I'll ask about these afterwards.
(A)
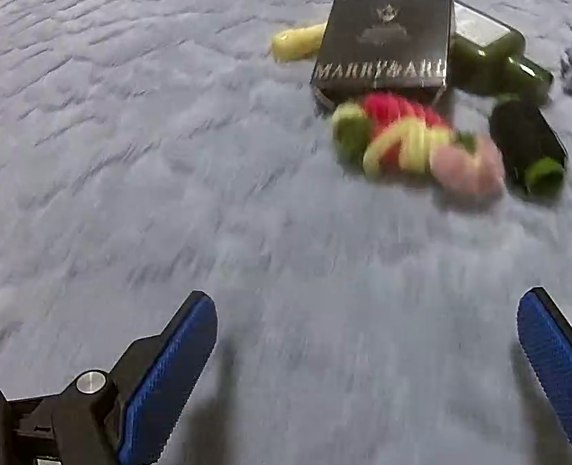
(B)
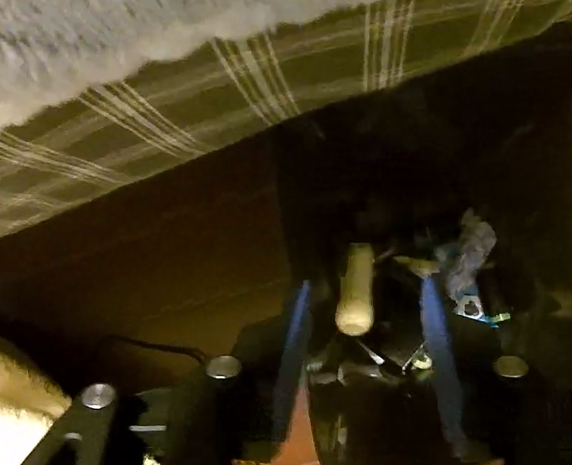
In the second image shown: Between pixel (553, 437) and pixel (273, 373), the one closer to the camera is pixel (553, 437).
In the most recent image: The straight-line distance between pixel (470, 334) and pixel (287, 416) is 4.6cm.
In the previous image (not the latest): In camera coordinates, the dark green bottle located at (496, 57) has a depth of 19.2cm.
